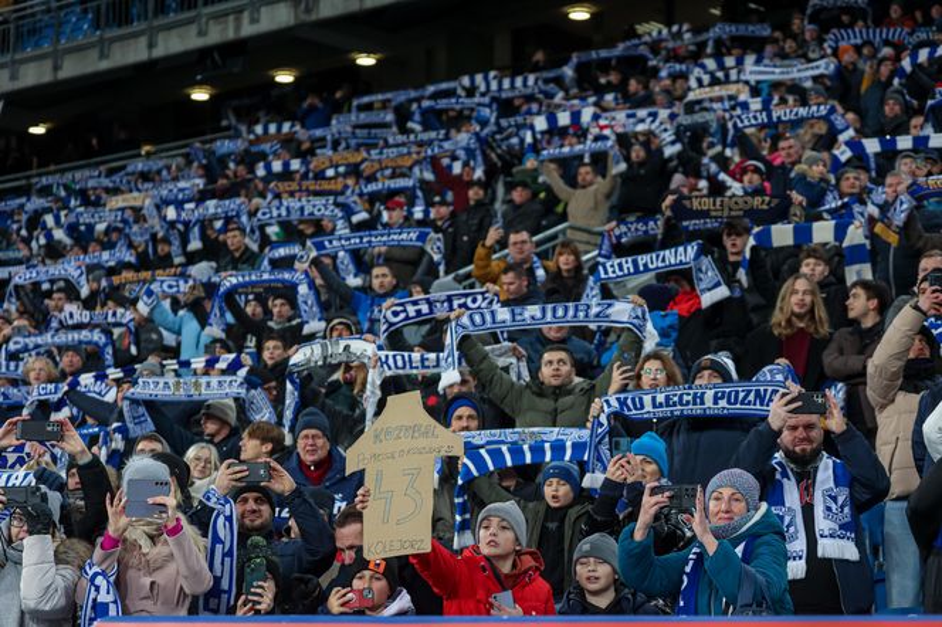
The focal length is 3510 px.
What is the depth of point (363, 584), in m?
13.320
